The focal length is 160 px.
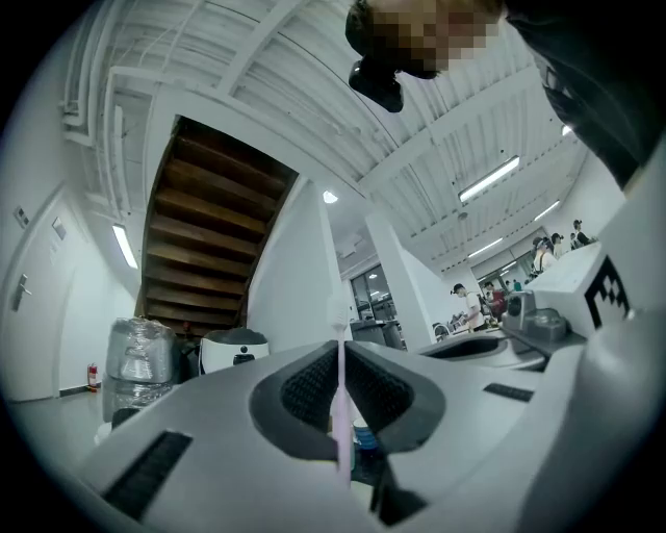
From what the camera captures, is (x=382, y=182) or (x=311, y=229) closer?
(x=311, y=229)

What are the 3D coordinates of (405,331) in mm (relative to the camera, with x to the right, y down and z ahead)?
(608, 574, 1265)

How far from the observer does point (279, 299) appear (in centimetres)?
134.5

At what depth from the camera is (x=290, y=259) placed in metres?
1.350

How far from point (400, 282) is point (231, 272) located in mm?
1705

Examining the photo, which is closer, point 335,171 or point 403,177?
point 335,171

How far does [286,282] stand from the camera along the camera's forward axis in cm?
131.3

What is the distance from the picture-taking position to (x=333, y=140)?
1.229 meters

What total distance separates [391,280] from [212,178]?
1.874 meters

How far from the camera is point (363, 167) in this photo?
1523 millimetres

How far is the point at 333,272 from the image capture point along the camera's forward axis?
0.962 metres

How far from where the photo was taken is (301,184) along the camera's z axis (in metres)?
1.526

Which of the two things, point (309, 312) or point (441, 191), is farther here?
point (441, 191)

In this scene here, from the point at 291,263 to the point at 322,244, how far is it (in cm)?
39.8

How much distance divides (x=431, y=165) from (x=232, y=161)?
214.3 cm

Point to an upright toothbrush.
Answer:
(340, 407)

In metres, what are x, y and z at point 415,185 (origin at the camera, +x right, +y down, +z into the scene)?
(1.064, -1.073, 1.847)

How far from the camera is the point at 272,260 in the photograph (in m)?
1.677
